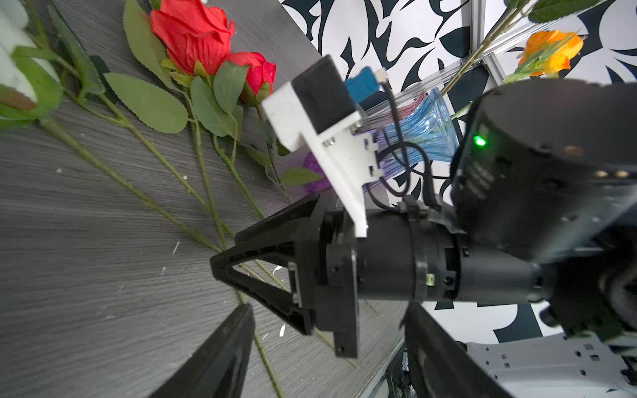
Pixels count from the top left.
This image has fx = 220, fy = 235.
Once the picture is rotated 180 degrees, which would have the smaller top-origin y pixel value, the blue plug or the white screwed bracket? the white screwed bracket
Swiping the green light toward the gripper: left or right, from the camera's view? left
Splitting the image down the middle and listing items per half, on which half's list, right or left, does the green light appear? right
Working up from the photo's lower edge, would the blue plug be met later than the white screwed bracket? yes
